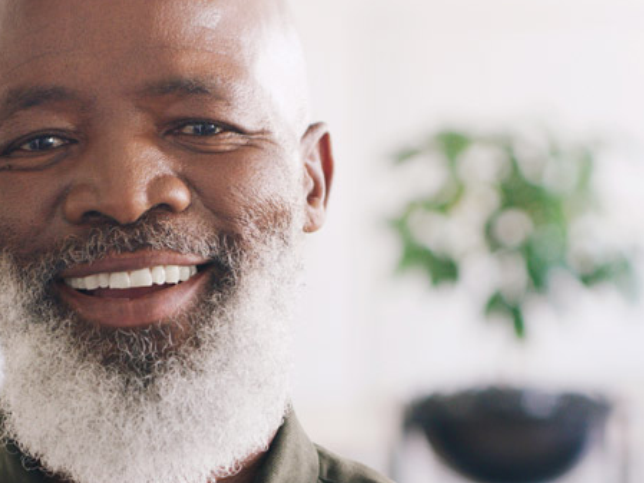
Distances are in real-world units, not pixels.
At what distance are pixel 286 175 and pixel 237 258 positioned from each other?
0.24ft

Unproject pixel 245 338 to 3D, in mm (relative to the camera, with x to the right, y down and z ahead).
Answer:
(-56, 72, 999)

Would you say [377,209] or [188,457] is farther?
[377,209]

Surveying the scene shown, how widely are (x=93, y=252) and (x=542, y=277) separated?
1502 millimetres

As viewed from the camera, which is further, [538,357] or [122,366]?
[538,357]

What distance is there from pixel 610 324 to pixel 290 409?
507 cm

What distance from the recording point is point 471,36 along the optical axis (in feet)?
20.0

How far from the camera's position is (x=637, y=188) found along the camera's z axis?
6.07 metres

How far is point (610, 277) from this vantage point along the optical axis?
2371mm

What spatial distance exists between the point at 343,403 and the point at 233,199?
5064mm

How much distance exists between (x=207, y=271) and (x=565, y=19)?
535cm

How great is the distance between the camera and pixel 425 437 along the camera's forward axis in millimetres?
2292

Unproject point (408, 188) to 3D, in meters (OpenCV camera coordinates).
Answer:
(0.37, -0.23, 5.93)

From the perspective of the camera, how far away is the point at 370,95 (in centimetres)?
603

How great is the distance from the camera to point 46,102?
0.93m

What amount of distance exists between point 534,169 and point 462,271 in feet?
0.72

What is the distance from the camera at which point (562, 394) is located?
225 cm

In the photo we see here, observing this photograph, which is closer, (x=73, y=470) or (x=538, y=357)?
(x=73, y=470)

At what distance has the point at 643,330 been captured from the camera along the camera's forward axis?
19.7 ft

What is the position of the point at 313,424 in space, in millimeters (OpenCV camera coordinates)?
(-31, 646, 4761)

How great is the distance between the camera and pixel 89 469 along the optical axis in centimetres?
97
